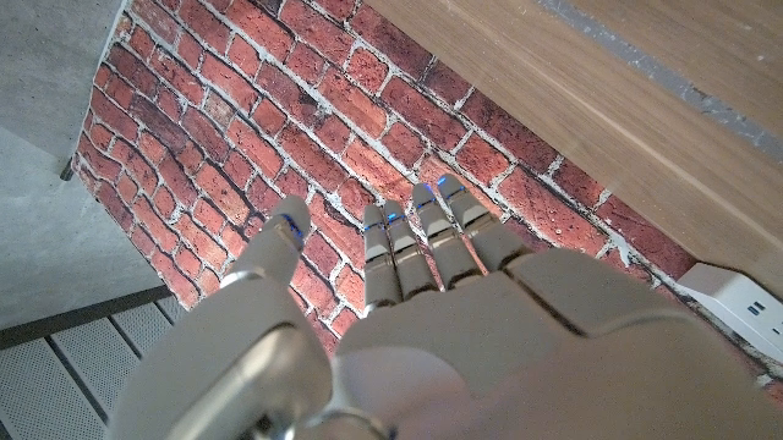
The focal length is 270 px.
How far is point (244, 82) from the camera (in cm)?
64.7
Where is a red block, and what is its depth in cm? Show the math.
Position in the image: (431, 120)
Edge pixels: (388, 83), (457, 141)
Size in the image = sqrt((457 - 388)^2 + (141 - 83)^2) = 90 px
Actual size ≈ 17.7 cm
Distance from the camera = focal length * actual size / size in the image = 270 * 17.7 / 90 = 53.1 cm
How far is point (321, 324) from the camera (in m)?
0.602
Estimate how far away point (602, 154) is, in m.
0.379
